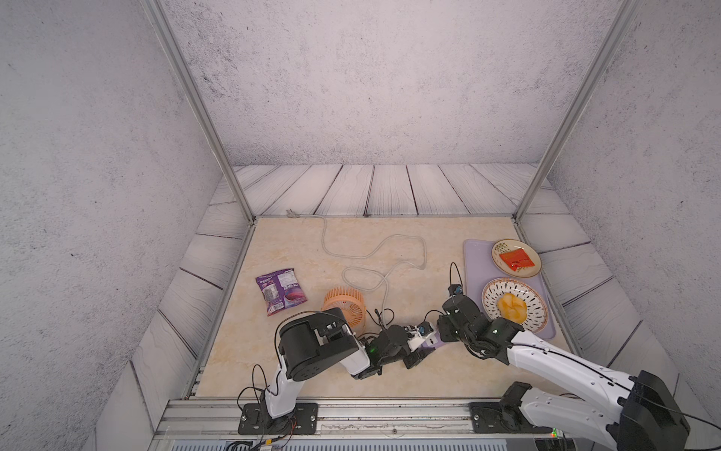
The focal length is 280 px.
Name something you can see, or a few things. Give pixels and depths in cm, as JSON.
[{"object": "grey power strip cord", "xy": [356, 275], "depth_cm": 104.5}, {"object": "purple snack bag", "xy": [282, 289], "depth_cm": 97.1}, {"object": "plate with red food", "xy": [516, 258], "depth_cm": 105.9}, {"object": "red food piece", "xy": [516, 259], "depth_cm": 105.9}]
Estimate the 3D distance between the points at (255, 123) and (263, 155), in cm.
12.0
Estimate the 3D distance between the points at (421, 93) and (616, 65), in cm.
52.3
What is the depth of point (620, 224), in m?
0.766
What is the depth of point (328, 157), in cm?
105.4
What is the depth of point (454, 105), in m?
0.912
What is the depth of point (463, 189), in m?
1.166
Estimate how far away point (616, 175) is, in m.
0.779
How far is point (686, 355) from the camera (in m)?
0.614
